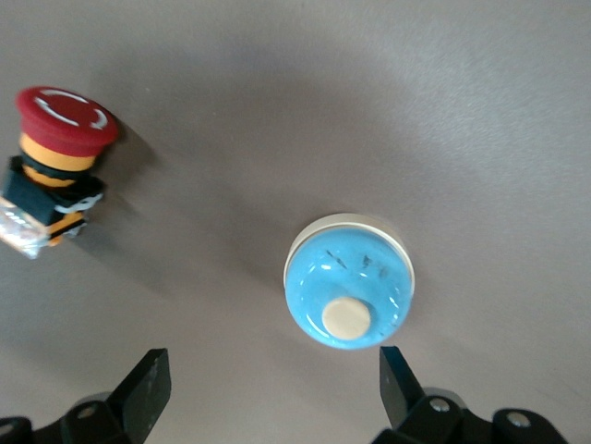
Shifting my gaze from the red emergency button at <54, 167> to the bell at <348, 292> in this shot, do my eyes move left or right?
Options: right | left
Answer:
right
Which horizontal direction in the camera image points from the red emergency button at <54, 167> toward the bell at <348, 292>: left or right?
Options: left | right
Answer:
right
